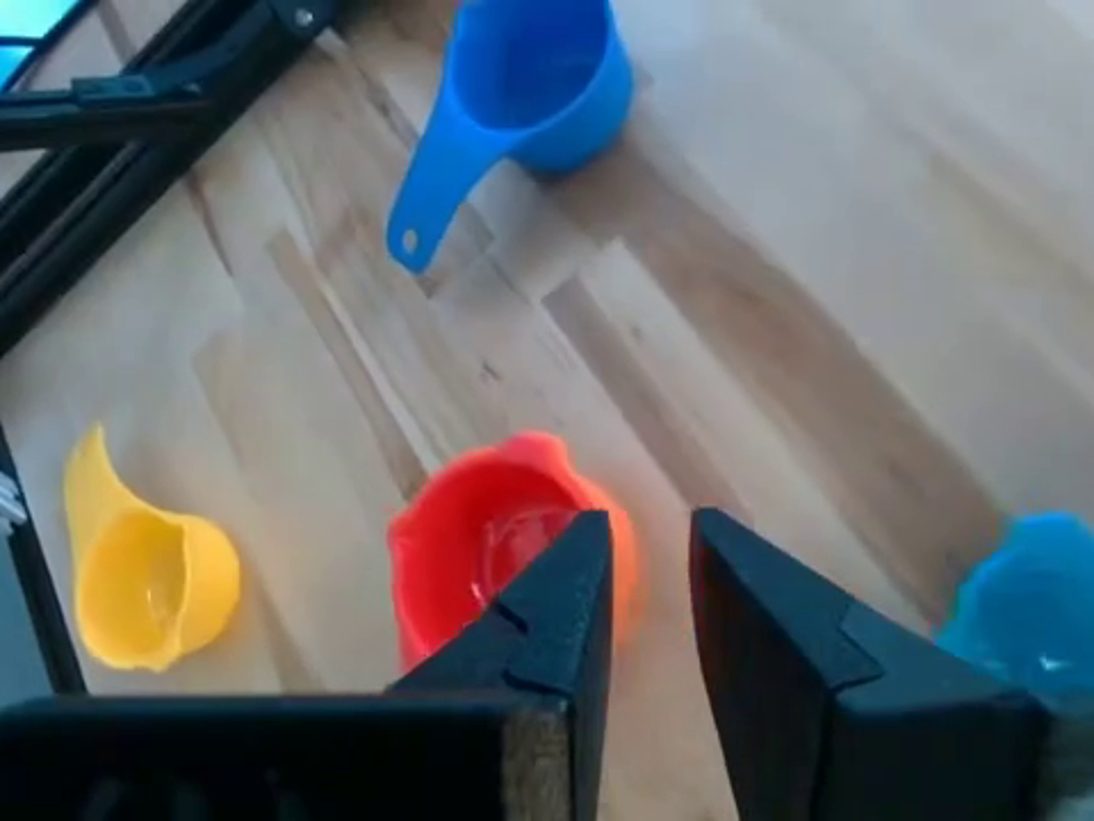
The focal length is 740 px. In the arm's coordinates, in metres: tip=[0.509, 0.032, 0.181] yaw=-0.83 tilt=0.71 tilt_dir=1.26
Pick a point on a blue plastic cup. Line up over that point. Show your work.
Blue plastic cup: pixel (1070, 623)
Where the gripper would land: (809, 571)
Error right in the picture ≈ 0.076 m
Error up in the picture ≈ -0.017 m
Picture right, in the arm's axes = (cos(yaw), sin(yaw)) = (cos(-0.83), sin(-0.83)) = (0.675, -0.738)
Picture up, in the arm's axes = (-sin(yaw), cos(yaw)) = (0.738, 0.675)
Move = error right × picture right + error up × picture up = 0.076 × (0.675, -0.738) + (-0.017) × (0.738, 0.675) = (0.039, -0.068) m
Target = tip + move = (0.509, 0.032) + (0.039, -0.068) = (0.548, -0.036) m
Distance to move = √(0.039² + (-0.068)²) = 0.078 m
Already lined up (within 0.02 m)? 0.078 ≥ 0.02, so no
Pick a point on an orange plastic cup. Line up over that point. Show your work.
Orange plastic cup: pixel (493, 509)
Where the gripper would land: (809, 571)
Error right in the picture ≈ -0.114 m
Error up in the picture ≈ 0.025 m
Picture right, in the arm's axes = (cos(yaw), sin(yaw)) = (cos(-0.83), sin(-0.83)) = (0.675, -0.738)
Picture up, in the arm's axes = (-sin(yaw), cos(yaw)) = (0.738, 0.675)
Move = error right × picture right + error up × picture up = -0.114 × (0.675, -0.738) + 0.025 × (0.738, 0.675) = (-0.059, 0.101) m
Target = tip + move = (0.509, 0.032) + (-0.059, 0.101) = (0.450, 0.133) m
Distance to move = √((-0.059)² + 0.101²) = 0.117 m
Already lined up (within 0.02 m)? 0.117 ≥ 0.02, so no
